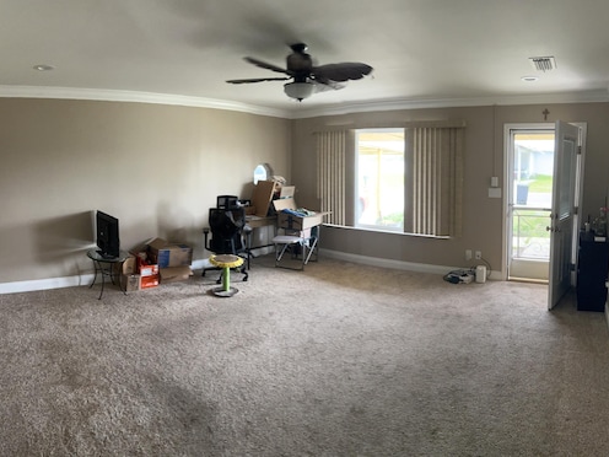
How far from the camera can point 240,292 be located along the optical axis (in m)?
5.40

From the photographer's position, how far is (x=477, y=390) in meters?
3.14

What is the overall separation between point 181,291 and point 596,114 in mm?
5128

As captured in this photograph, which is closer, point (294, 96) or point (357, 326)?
point (294, 96)

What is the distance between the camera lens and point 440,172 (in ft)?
20.6

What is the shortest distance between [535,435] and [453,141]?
4.24 meters

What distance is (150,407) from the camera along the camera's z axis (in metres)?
2.86

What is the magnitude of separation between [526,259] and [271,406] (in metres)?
4.53

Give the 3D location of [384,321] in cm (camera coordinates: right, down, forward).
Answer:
(75, 87, 448)

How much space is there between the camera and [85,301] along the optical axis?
16.3 ft

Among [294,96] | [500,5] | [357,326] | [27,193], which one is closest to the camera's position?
[500,5]

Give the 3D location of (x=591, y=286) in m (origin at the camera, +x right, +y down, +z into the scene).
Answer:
(2.82, 0.58, 4.80)

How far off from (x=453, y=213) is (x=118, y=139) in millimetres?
4362

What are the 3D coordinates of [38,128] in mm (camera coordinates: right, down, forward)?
(-2998, -1128, 5222)

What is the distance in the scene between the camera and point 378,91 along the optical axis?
564 centimetres

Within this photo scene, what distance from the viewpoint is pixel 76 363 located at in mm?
3469

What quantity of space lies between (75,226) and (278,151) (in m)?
3.31

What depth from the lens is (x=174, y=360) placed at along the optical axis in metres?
3.54

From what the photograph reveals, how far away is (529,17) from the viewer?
288 centimetres

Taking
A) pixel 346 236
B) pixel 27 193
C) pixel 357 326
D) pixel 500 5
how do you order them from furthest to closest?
pixel 346 236 → pixel 27 193 → pixel 357 326 → pixel 500 5

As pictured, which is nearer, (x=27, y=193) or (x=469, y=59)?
(x=469, y=59)

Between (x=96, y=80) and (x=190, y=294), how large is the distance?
2.48m

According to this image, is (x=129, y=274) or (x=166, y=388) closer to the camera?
(x=166, y=388)
